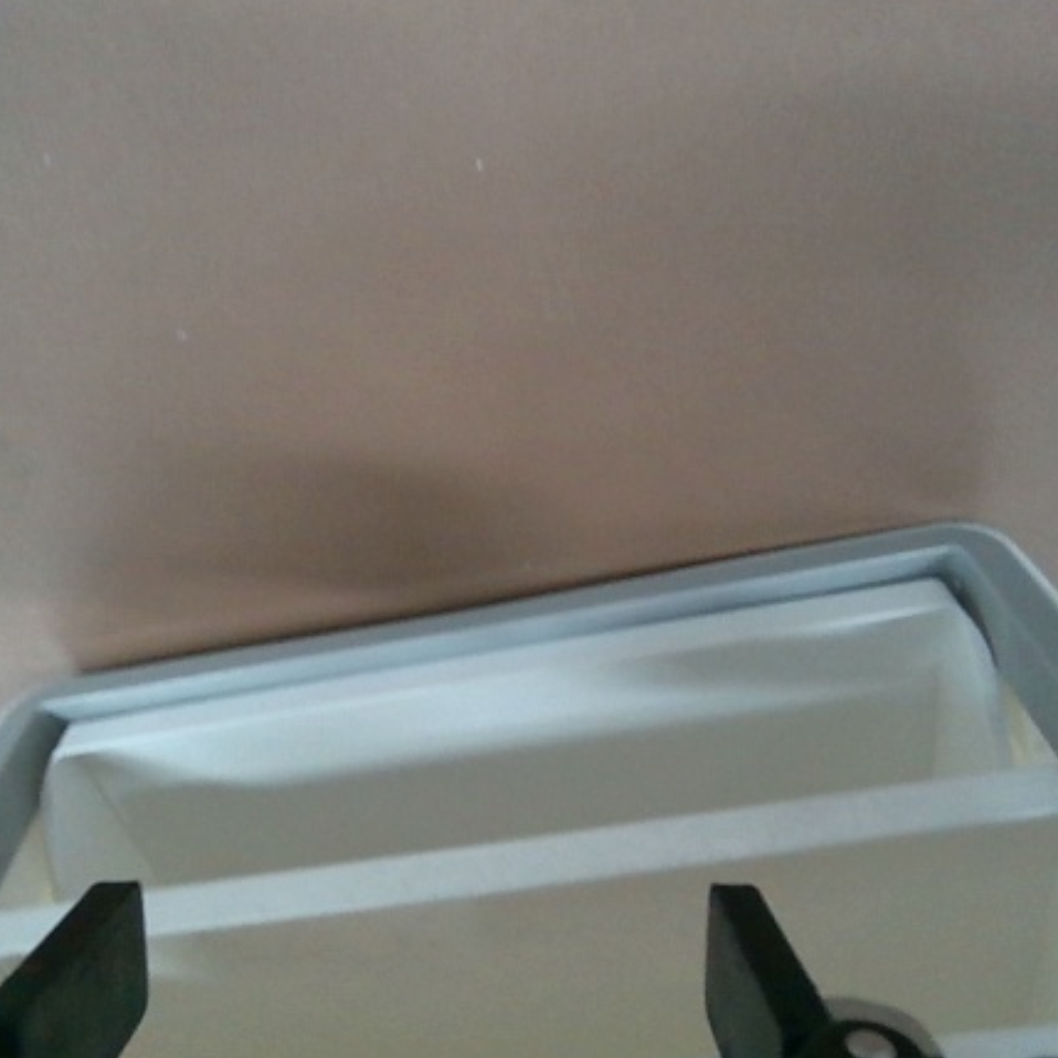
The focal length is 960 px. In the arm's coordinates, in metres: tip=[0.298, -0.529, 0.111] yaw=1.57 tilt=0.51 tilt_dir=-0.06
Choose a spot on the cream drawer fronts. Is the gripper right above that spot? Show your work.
Cream drawer fronts: at (551, 963)
Where the gripper would land: (457, 562)
Offset right in the picture ~ 0.024 m
Offset up in the picture ~ -0.066 m
Picture right, in the arm's axes = (cos(yaw), sin(yaw)) = (cos(1.57), sin(1.57)) = (0.001, 1.000)
Picture up, in the arm's axes = (-sin(yaw), cos(yaw)) = (-1.000, 0.001)
Move = offset right * picture right + offset up * picture up = 0.024 * (0.001, 1.000) + (-0.066) * (-1.000, 0.001) = (0.066, 0.024) m
Goal = tip + move = (0.298, -0.529) + (0.066, 0.024) = (0.364, -0.505) m
Distance to move = sqrt(0.066**2 + 0.024**2) = 0.070 m
Lined up (within 0.02 m)? 0.070 >= 0.02, so no
